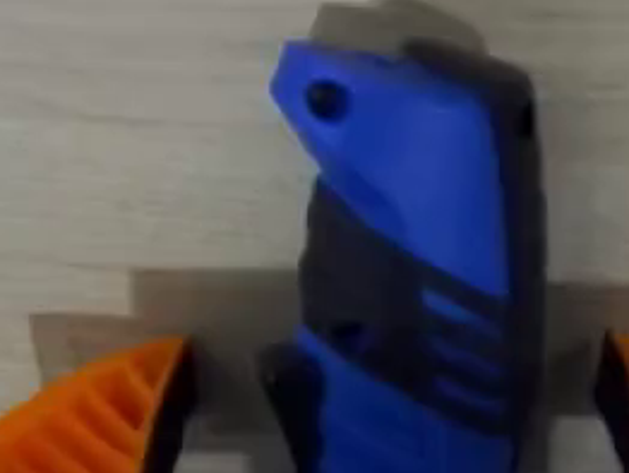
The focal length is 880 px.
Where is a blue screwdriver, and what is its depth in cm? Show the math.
Position in the image: (411, 356)
Endpoints: (273, 408), (532, 416)
Apparent size = sqrt((532 - 273)^2 + (416 - 408)^2) = 259 px
Actual size: about 5.7 cm
Depth = focal length * actual size / apparent size = 880 * 5.7 / 259 = 19.4 cm
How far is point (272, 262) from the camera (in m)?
0.195
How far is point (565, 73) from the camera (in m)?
0.177
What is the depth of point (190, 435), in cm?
21.5
